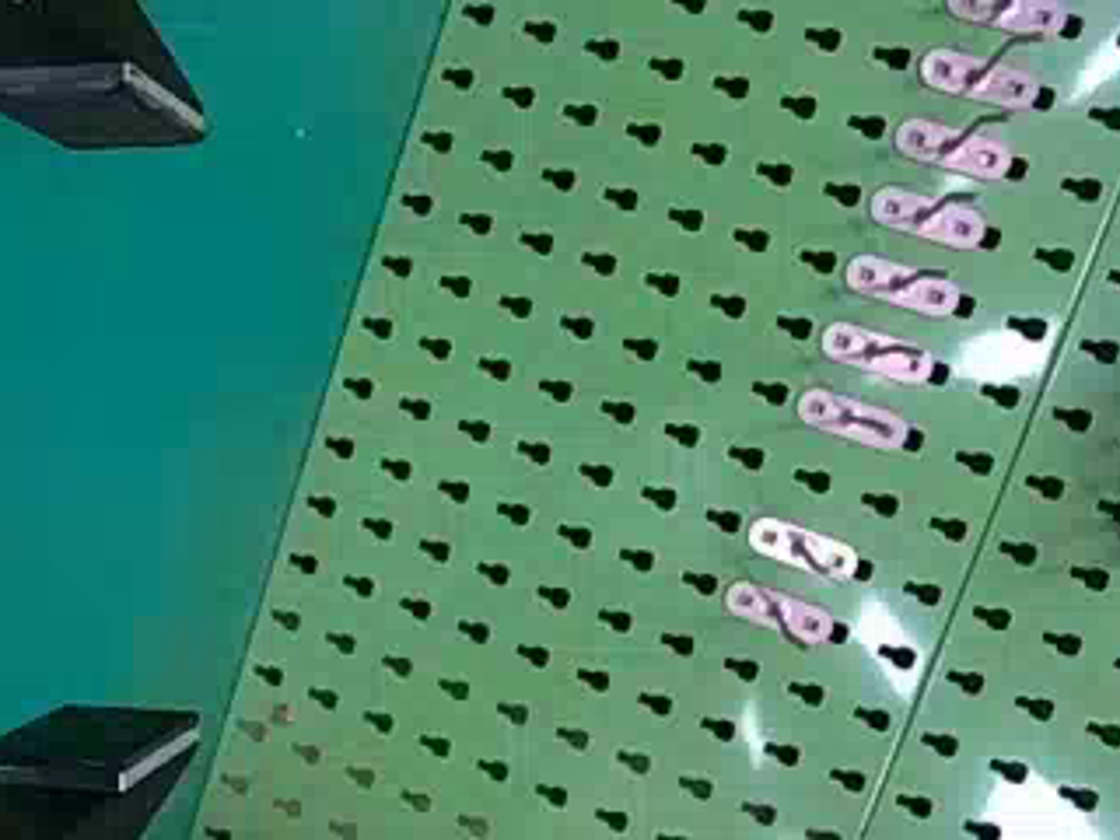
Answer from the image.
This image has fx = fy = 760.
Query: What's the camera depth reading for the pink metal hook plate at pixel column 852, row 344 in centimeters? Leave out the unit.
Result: 66
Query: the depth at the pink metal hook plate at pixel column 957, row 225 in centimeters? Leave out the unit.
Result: 64
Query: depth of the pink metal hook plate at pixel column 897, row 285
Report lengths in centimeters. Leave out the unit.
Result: 65
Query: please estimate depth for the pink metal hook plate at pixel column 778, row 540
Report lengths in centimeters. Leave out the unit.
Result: 68
